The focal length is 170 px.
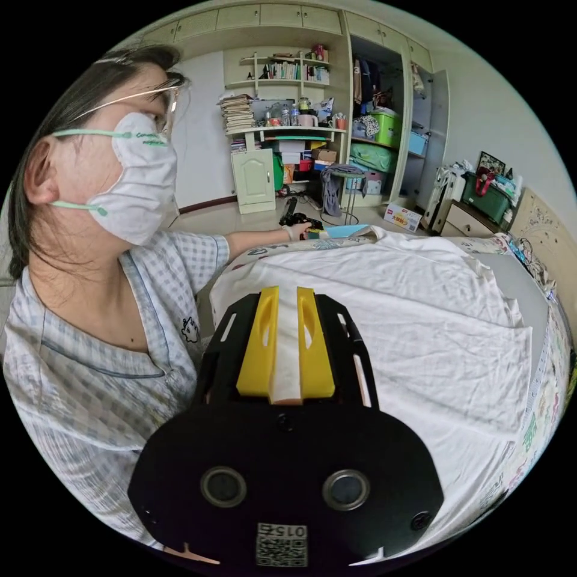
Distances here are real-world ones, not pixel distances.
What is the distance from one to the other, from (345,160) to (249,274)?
2.371 meters

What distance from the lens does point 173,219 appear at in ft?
7.839

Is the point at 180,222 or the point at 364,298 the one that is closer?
the point at 364,298

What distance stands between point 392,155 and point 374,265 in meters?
2.600

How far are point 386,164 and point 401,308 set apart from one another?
265.6 centimetres

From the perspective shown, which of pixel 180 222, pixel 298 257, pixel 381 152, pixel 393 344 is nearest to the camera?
pixel 393 344

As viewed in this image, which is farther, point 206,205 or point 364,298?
point 206,205

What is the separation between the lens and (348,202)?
2035 mm

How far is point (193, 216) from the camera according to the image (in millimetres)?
2413

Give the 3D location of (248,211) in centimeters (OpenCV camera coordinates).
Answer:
(-58.3, -114.3, 221.4)

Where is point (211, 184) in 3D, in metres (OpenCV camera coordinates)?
(-1.339, -1.852, 2.405)

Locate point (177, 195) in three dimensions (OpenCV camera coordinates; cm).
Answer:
(-199.5, -172.3, 234.7)

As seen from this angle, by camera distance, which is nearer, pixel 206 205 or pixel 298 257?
pixel 298 257

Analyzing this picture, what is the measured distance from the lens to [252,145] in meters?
1.582

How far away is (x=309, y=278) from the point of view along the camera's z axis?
0.387 meters

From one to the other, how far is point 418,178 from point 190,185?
404.3 cm

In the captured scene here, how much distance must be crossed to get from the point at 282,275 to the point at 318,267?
9.5cm

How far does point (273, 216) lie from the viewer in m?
2.110

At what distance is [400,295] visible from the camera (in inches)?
13.80

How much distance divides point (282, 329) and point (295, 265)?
0.175 m

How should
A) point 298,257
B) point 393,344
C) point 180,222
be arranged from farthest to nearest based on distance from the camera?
point 180,222 > point 298,257 > point 393,344

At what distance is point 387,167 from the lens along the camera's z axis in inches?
72.27

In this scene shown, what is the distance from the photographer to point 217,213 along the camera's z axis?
2.378m
